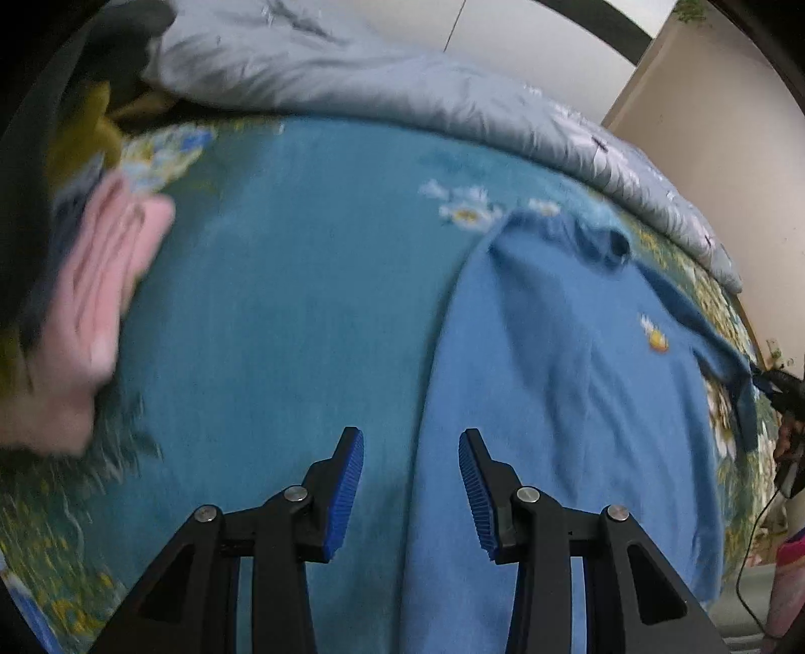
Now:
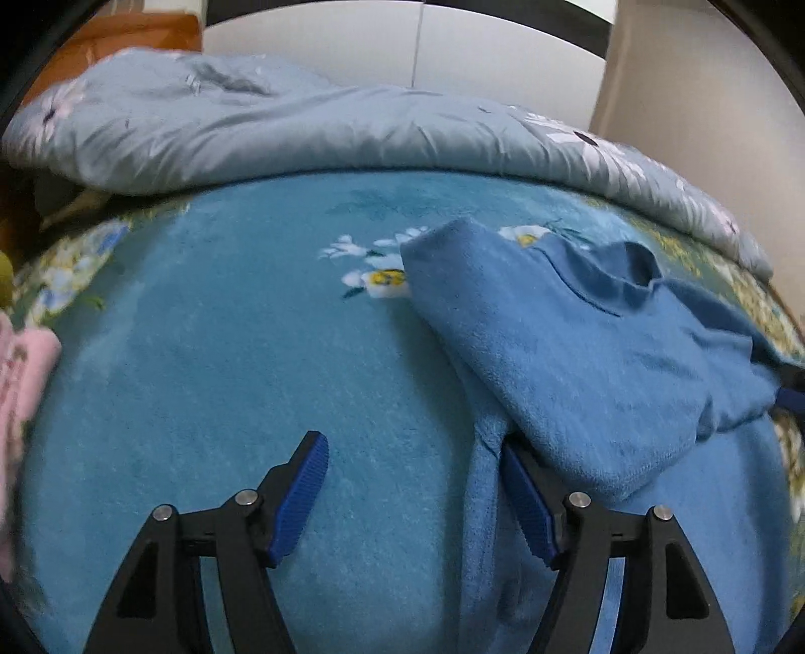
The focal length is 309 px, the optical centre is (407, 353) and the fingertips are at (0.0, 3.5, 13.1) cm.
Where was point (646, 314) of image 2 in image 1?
[616, 277]
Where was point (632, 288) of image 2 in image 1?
[610, 258]
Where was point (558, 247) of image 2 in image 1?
[571, 221]
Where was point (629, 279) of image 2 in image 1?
[609, 252]
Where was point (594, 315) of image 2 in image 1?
[583, 272]
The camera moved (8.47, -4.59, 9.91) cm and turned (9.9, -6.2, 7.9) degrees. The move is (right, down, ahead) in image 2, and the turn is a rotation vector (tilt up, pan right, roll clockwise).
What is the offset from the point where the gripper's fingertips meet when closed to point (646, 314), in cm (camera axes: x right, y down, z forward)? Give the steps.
In image 1: (616, 277)
Lens distortion: too large to triangulate
Depth by eye: about 18.4 cm
Right of the camera: about 18.5 cm
Down from the camera: about -3.0 cm
From the fingertips = (right, down, depth) - fingertips = (18.5, -3.0, 18.4) - (0.0, 3.5, 13.1) = (18.5, -6.5, 5.3) cm
Between the fingers? no
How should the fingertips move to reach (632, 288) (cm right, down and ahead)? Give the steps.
In image 1: (610, 258)
Lens distortion: too large to triangulate
Depth by eye: about 18.8 cm
Right of the camera: about 17.4 cm
Down from the camera: about -5.1 cm
From the fingertips = (right, down, depth) - fingertips = (17.4, -5.1, 18.8) - (0.0, 3.5, 13.1) = (17.4, -8.6, 5.7) cm
Between the fingers? no
